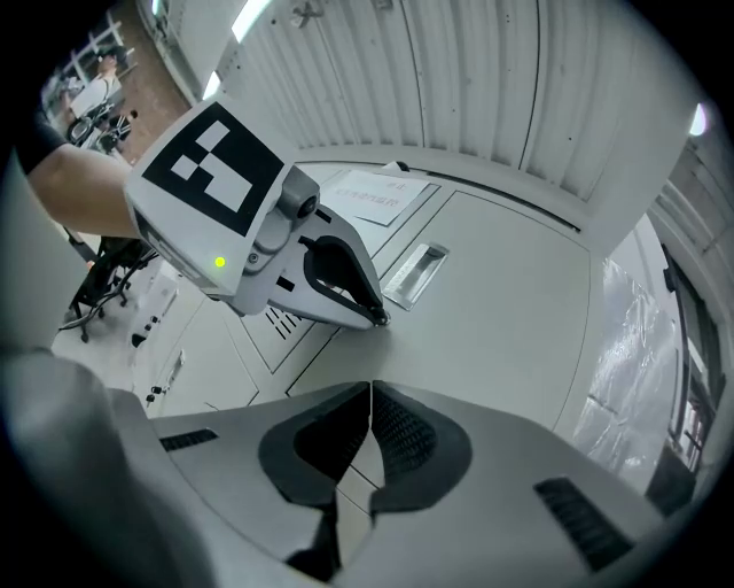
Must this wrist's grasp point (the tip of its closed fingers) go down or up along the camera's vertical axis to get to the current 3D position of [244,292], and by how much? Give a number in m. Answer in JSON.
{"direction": "up", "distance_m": 0.055}

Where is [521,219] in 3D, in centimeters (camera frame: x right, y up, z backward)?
(24.4, 12.2, -21.8)

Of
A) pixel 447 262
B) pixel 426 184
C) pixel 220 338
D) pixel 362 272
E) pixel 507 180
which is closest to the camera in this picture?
pixel 362 272

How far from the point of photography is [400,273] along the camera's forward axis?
8.66 inches

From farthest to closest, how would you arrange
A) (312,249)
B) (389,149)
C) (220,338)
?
(389,149), (220,338), (312,249)

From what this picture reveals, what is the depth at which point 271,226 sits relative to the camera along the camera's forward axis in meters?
0.095

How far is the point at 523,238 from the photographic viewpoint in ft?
0.665

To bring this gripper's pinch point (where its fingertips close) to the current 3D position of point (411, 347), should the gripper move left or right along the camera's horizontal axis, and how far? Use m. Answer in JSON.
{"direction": "right", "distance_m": 0.049}

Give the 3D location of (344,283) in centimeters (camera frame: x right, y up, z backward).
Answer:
(-2.7, 1.2, -17.9)

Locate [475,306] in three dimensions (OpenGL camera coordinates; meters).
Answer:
(0.118, -0.012, -0.179)

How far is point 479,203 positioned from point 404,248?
6.53 inches

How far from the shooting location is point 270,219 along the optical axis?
0.309ft

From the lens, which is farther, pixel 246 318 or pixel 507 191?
pixel 507 191

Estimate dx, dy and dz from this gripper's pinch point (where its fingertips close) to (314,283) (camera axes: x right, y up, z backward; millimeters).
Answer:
(-35, 62, -22)

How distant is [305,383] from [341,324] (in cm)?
9.9

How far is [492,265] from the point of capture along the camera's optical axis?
19.6cm

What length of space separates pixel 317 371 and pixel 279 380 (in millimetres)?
55

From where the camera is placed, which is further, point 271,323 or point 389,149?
point 389,149

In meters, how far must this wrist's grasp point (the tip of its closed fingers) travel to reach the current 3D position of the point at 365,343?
0.083

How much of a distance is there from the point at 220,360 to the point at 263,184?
0.292 m

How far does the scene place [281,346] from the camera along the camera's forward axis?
0.688ft

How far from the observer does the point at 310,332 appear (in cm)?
21.0

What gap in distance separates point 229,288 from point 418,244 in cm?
22.6

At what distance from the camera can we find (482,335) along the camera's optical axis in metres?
0.164

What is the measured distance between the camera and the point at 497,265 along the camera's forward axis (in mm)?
194

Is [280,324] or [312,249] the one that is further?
[280,324]

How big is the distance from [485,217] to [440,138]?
1308 mm
